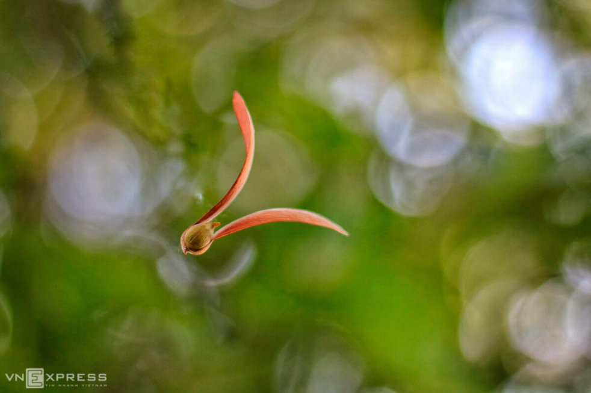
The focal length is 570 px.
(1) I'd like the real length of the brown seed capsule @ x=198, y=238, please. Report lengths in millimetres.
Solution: Around 25 mm, longest side.
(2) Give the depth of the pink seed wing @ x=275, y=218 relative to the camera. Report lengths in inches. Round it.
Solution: Looks like 11 in.
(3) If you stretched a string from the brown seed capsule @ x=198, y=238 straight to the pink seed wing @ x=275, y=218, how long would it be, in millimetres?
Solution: Estimated: 50 mm.
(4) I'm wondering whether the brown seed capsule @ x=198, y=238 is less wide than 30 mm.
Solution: yes
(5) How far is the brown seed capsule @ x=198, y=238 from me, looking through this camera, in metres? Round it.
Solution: 0.30 m from the camera.
